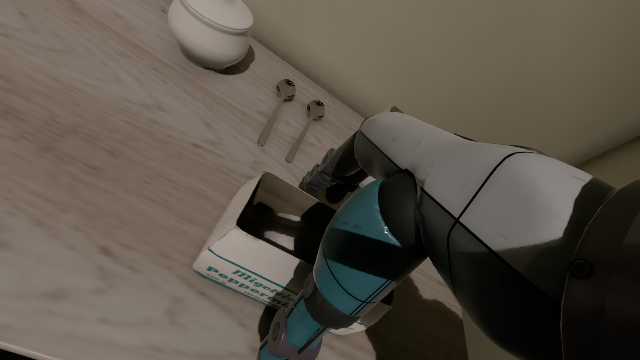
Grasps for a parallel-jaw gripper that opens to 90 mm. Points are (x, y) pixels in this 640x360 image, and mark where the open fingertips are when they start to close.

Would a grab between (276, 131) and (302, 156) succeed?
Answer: No

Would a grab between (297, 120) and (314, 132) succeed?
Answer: Yes

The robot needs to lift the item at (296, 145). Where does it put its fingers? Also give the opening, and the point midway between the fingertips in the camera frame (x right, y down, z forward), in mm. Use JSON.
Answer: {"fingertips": [[294, 126], [311, 138]], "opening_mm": 28, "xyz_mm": [-22, -63, 359]}

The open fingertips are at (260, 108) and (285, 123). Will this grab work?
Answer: Yes

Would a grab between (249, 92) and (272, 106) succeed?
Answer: No

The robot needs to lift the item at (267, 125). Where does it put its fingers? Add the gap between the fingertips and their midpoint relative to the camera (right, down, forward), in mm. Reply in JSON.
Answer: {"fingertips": [[264, 109], [283, 120]], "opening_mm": 28, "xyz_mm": [-59, -84, 346]}

